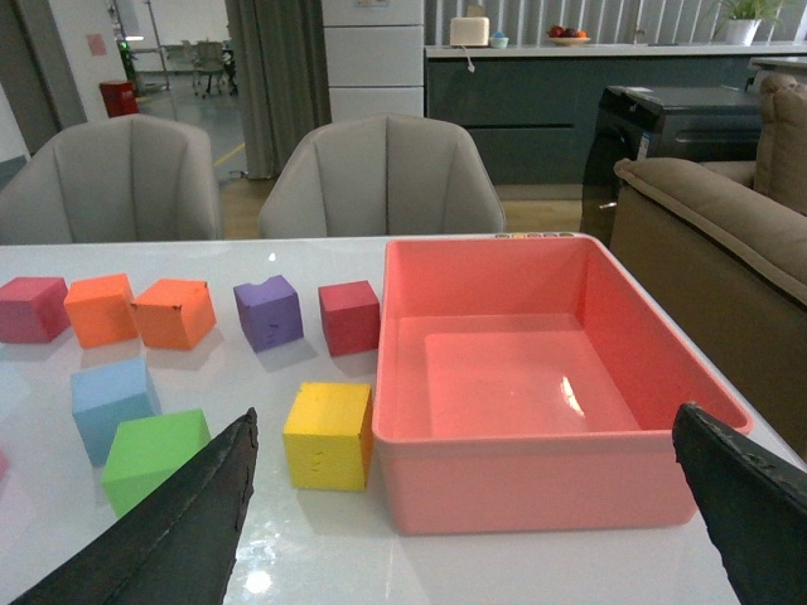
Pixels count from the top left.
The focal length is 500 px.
How close are the fingertips to the block at pixel (x=325, y=431), distance-wise, in centimeters? Tell me briefly.
=> The fingertips are 29.4cm from the block at pixel (x=325, y=431).
